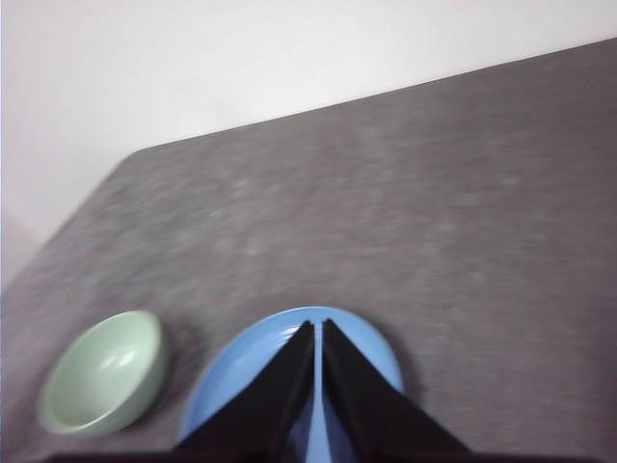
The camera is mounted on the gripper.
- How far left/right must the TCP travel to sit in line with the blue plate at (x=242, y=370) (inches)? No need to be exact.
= left by 3
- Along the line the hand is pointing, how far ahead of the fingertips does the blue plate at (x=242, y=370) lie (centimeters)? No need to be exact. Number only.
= 24
